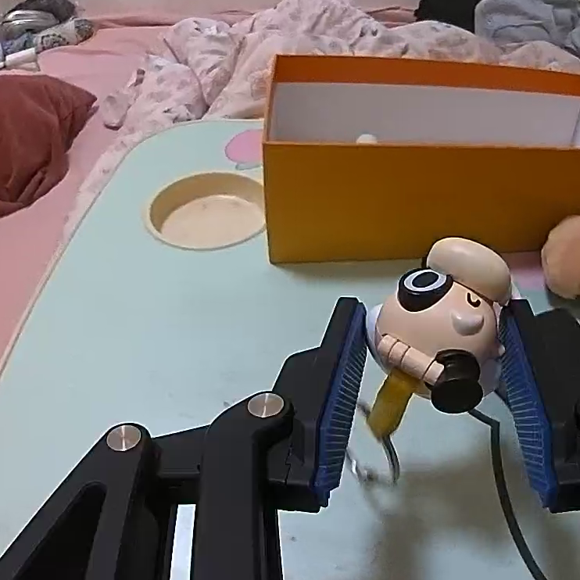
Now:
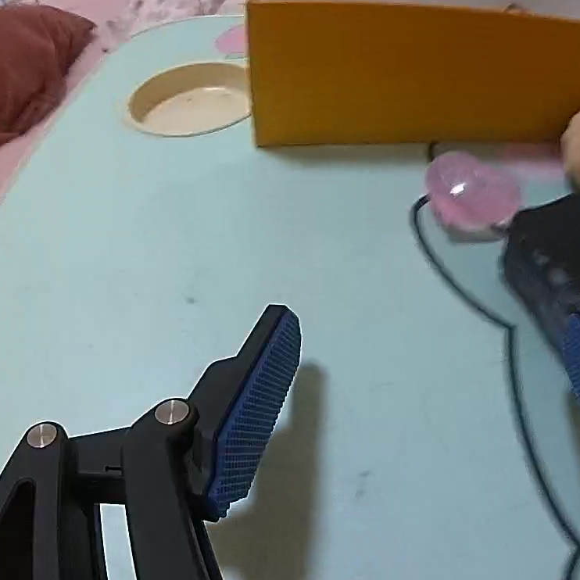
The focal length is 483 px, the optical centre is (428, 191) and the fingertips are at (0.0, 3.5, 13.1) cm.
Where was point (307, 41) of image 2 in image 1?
[318, 174]
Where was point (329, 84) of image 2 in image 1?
[336, 212]
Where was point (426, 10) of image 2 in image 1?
[420, 152]
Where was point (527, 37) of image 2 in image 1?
[509, 162]
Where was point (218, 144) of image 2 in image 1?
[235, 258]
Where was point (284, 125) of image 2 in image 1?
[295, 244]
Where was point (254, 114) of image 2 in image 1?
[268, 233]
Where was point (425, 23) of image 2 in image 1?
[420, 162]
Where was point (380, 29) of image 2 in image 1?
[381, 168]
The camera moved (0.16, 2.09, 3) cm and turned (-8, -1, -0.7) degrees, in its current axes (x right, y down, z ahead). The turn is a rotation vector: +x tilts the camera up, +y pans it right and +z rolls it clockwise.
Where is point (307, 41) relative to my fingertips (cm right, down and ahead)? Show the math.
In image 1: (318, 174)
Lens distortion: too large to triangulate
Estimated depth: about 17.1 cm
Right of the camera: about -4.5 cm
Down from the camera: about -5.7 cm
From the fingertips = (right, down, depth) - fingertips = (-4.5, -5.7, 17.1) - (0.0, 3.5, 13.1) = (-4.5, -9.2, 4.0) cm
Would closing now pinch that exact spot? no
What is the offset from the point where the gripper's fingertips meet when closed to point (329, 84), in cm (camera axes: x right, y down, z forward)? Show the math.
In image 1: (336, 212)
Lens distortion: small
With the camera's turn undone = (336, 212) rotated by (8, 1, 0.7) degrees = (345, 143)
Disparity in y = 143 - 84 = 59 px
Pixels from centre = 143 - 191 = -48 px
Depth = (focal length * move down - pixels from centre * move ahead) / disparity = (483 * 2.09 - (-48) * 3) / 59 = (1009.47 - (-144)) / 59 = 1153.47 / 59 = 19.6 cm
Right of the camera: about -4.1 cm
Down from the camera: about -4.5 cm
From the fingertips = (right, down, depth) - fingertips = (-4.1, -4.5, 19.6) - (0.0, 3.5, 13.1) = (-4.1, -8.0, 6.5) cm
Would closing now pinch that exact spot? no
